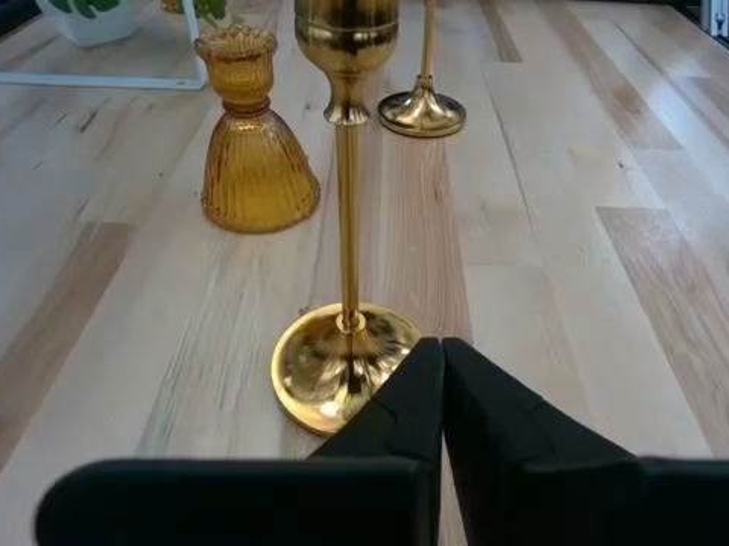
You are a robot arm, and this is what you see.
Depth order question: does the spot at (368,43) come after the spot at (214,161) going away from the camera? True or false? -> False.
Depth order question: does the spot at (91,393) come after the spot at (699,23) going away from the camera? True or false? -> False.
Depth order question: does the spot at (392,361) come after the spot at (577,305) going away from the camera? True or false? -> False.
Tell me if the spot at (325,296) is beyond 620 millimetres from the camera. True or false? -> False.
